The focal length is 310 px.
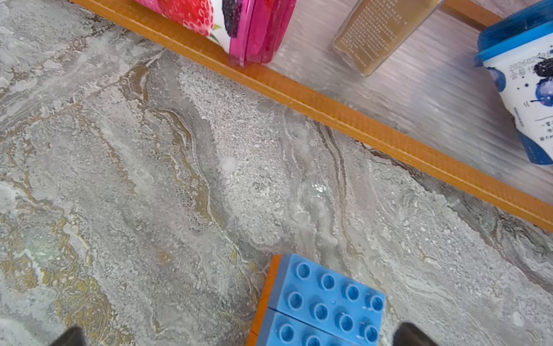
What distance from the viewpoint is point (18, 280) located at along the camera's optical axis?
0.561ft

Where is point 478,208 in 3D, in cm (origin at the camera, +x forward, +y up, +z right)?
(29.5, -2.8, 17.2)

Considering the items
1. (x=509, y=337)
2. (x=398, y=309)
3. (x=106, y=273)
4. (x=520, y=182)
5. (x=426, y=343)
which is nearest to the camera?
(x=426, y=343)

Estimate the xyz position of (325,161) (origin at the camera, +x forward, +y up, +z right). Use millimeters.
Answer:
(258, 9, 38)

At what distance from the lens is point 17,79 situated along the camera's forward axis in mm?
196

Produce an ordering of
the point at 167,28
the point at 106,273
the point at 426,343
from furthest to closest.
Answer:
the point at 167,28 → the point at 106,273 → the point at 426,343

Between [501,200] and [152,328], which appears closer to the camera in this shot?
[152,328]

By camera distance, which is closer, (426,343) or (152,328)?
(426,343)

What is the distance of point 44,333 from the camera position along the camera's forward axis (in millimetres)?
170

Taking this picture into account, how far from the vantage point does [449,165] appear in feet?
0.876

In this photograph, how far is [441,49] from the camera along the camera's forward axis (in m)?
0.324

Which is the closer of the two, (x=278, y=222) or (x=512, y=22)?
(x=278, y=222)

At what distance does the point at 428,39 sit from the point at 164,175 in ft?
0.920

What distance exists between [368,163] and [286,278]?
12.8 centimetres

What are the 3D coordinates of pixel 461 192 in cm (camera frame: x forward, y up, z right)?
(29.5, -1.5, 15.9)

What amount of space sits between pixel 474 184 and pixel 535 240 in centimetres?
9.1

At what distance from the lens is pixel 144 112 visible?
22.0cm

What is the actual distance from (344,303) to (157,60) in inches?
8.12

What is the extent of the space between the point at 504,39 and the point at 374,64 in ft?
0.360

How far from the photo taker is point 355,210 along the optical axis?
10.05 inches

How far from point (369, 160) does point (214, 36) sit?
15.6 cm

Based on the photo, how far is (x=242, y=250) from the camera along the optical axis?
21.9 cm

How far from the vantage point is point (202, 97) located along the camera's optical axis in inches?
9.35
